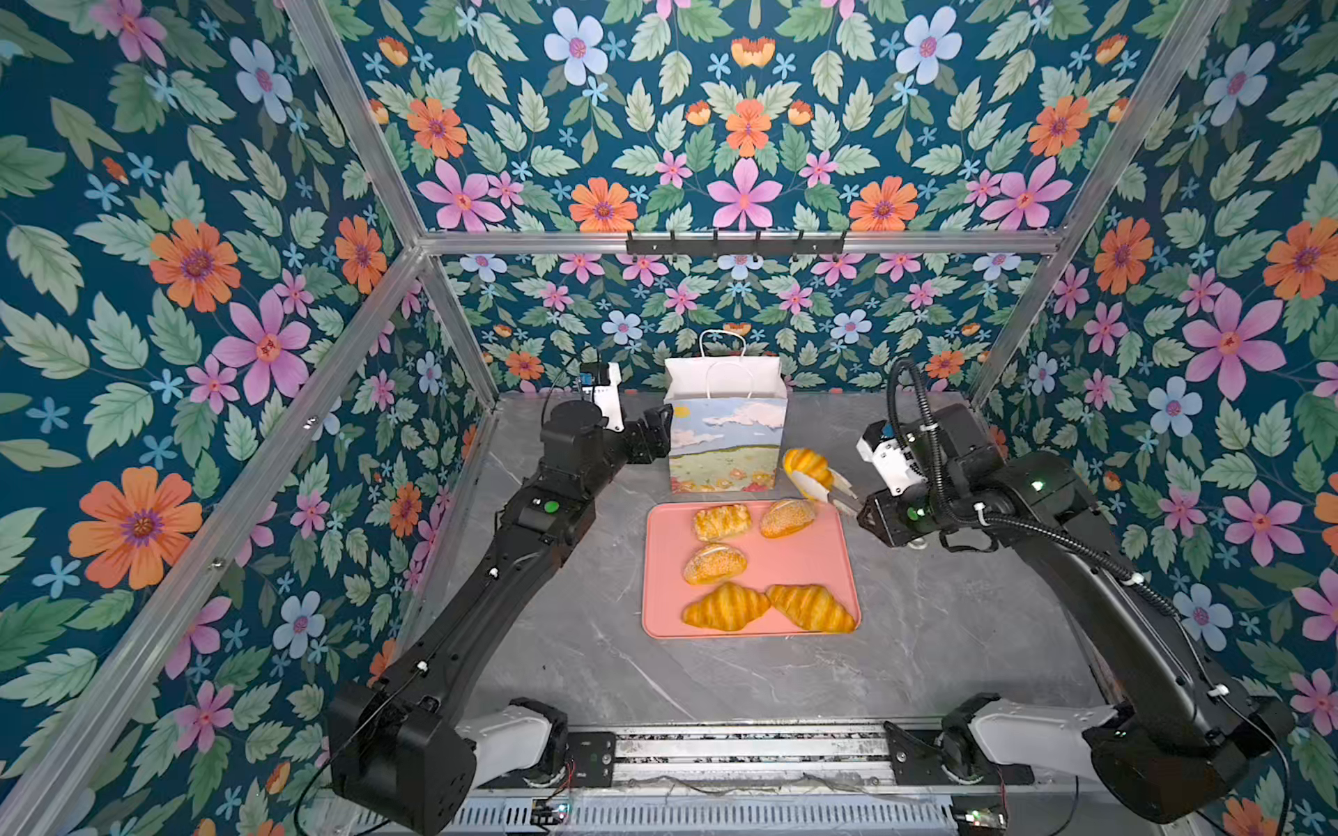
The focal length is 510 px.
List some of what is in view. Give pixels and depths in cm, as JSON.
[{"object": "braided bread loaf", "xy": [712, 524], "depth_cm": 96.3}, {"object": "aluminium cage frame", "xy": [146, 645], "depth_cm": 48.5}, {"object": "black hook rail", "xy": [716, 244], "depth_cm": 92.3}]
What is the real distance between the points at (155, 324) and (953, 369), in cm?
134.6
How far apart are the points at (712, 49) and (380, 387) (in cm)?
75.7
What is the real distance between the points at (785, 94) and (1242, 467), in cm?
80.7
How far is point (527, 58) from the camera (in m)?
0.735
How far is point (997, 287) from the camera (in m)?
1.046
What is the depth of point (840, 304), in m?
1.076
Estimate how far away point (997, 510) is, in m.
0.446
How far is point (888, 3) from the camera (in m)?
0.686
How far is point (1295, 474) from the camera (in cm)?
59.7
